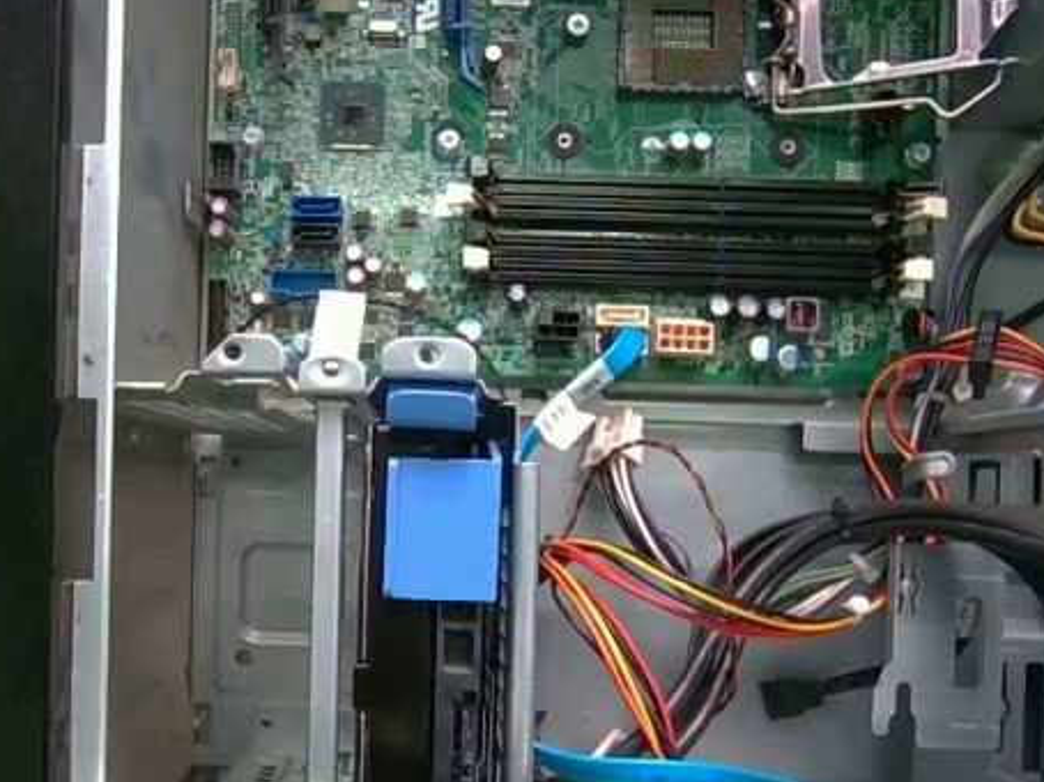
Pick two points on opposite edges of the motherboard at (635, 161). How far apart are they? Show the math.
Real span ≈ 24.7 cm
Opposite edges: (211, 155), (933, 166)
Span in pixels = √((933 - 211)² + (166 - 155)²) = 722 px
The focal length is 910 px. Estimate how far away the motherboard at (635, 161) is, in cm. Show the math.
Distance from the camera = focal length × real span / span in pixels = 910 × 24.7 / 722 = 31.1 cm
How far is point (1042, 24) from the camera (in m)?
0.271
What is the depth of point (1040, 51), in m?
0.271
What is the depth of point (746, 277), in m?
0.305
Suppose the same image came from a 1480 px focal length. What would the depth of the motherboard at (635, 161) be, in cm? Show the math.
Distance from the camera = focal length × real span / span in pixels = 1480 × 24.7 / 722 = 50.6 cm
